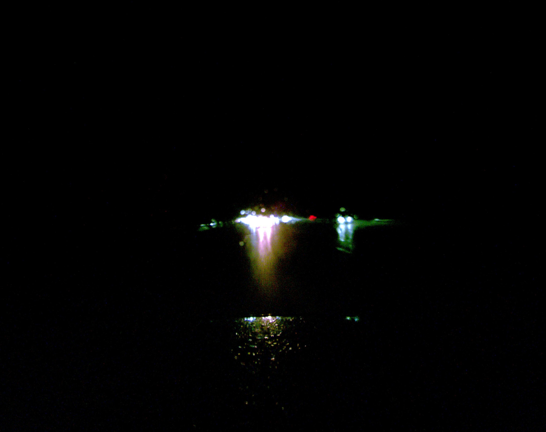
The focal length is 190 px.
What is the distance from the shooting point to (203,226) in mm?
22899

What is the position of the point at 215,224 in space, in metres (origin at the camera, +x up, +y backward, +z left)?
(-0.97, -31.05, 9.48)

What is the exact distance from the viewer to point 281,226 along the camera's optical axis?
29.0 metres

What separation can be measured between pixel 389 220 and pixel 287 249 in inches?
806

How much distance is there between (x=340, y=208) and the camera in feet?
9.26

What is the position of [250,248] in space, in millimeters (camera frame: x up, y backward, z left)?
(-1682, -10529, 1286)

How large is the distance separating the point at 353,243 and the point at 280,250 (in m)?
4.13

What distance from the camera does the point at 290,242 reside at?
39.6 ft

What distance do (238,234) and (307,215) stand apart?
58.8 ft

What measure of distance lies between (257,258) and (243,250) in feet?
6.92

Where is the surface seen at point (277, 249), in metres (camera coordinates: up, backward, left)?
(-1.60, -9.93, -0.17)

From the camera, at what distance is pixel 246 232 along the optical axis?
72.1 ft

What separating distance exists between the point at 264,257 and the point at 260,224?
2418cm

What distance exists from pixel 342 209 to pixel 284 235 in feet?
44.9

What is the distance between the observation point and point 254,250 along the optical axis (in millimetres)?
9821

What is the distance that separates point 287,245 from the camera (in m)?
11.0

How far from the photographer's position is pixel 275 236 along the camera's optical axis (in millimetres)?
15862

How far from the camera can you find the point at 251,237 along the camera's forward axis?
16.0m
